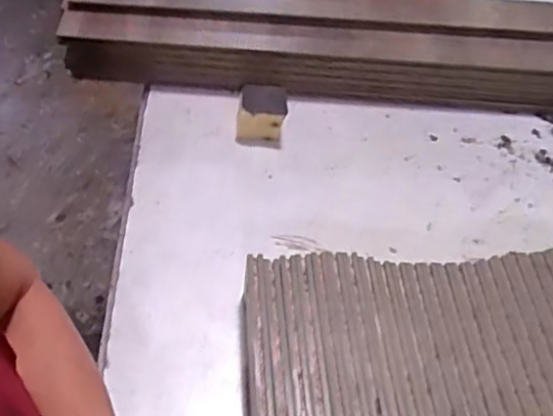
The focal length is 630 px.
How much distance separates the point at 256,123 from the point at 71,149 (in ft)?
4.249

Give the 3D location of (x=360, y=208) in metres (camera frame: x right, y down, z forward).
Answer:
(0.100, 0.000, 0.754)

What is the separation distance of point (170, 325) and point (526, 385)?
13.28 inches

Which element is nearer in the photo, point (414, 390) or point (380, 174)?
point (414, 390)

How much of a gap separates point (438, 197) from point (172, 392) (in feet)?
1.315

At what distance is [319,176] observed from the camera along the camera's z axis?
77.6cm

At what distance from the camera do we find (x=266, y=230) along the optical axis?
715mm

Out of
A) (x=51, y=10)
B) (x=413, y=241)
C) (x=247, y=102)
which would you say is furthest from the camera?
(x=51, y=10)

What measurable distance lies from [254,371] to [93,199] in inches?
53.94

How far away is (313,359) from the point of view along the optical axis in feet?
1.794

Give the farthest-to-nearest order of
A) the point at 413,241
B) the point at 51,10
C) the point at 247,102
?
the point at 51,10 → the point at 247,102 → the point at 413,241

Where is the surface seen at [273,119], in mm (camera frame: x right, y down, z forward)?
(-4, -109, 777)

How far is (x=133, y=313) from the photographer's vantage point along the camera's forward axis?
64.0cm

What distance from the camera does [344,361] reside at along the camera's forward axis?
0.550 metres

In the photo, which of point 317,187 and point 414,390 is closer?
point 414,390

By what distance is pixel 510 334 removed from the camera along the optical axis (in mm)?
579

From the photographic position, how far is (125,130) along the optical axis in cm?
197.8

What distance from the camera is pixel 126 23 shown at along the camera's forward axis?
806 mm

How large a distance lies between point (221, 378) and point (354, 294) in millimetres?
149

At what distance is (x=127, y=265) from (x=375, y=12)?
47.1 cm

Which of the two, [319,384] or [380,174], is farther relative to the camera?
[380,174]

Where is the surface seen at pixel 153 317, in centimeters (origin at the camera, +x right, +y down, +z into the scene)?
(-12.6, 11.2, 64.1)

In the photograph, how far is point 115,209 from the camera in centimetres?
175.3
